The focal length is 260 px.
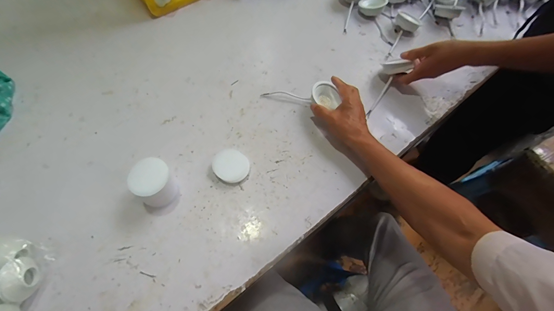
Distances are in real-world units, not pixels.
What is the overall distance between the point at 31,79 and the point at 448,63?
33.73 inches

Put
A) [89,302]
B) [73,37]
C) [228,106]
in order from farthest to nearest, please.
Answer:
1. [73,37]
2. [228,106]
3. [89,302]

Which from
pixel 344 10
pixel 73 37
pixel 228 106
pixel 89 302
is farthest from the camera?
pixel 344 10

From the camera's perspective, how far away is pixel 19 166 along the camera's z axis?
1.532 feet

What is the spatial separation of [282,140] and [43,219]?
424 mm

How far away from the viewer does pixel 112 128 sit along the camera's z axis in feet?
1.663

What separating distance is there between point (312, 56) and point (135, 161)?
1.480 feet

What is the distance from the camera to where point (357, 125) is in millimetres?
456

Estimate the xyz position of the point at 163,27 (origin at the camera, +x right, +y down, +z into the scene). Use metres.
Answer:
(-0.285, -0.322, 0.643)

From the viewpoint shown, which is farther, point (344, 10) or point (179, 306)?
point (344, 10)

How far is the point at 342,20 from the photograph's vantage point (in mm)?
690

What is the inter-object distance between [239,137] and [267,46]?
0.259 meters

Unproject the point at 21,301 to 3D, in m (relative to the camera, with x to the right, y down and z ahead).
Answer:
(-0.347, 0.199, 0.349)

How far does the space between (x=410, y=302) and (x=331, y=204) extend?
0.246 m

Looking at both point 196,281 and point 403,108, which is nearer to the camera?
point 196,281

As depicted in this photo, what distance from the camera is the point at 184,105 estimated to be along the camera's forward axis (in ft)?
1.762

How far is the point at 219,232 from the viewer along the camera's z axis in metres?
0.425

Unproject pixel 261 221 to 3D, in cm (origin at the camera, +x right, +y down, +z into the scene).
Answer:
(-2.6, 11.2, 43.4)

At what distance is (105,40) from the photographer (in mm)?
618

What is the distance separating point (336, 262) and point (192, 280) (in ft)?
2.762

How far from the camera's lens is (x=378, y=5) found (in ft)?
2.247

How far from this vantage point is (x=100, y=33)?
0.630 metres

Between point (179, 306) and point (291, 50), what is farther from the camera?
point (291, 50)
